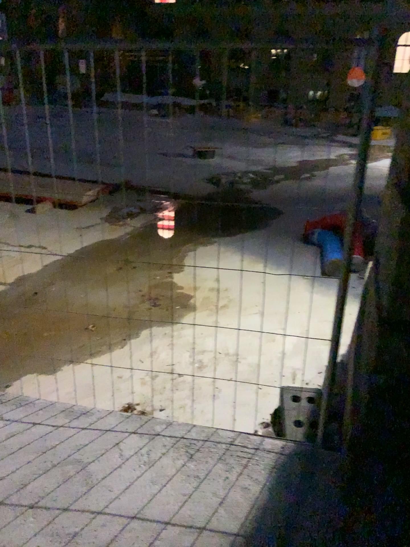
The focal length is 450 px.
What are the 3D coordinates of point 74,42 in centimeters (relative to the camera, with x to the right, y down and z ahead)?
(-51, -89, 179)

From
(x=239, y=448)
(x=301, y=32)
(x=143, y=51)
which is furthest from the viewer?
(x=239, y=448)

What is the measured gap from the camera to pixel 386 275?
6.25ft

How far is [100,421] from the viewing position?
2217mm

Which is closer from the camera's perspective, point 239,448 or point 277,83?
point 277,83

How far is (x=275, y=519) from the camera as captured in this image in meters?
1.70

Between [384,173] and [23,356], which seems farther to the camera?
[23,356]

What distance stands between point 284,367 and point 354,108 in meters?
1.94

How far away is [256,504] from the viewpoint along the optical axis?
5.74 feet

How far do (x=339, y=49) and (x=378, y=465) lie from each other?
5.53 feet

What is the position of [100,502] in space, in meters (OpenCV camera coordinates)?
(-0.40, 0.91, 1.76)

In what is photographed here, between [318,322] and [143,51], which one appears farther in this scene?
[318,322]

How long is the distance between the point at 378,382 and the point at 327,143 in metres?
1.03

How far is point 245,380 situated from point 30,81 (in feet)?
6.91

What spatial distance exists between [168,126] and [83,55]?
0.43m

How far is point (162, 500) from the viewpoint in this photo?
1.77 metres

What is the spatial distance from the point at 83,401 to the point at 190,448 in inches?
36.2

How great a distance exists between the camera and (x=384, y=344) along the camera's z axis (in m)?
1.92

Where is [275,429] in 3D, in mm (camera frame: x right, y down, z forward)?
(360, 818, 2289)

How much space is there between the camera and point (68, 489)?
71.7 inches

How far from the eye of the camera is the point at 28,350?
3.32 m

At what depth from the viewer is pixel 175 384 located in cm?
287

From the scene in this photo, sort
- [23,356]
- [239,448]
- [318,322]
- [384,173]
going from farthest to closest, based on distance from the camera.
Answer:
[318,322]
[23,356]
[239,448]
[384,173]
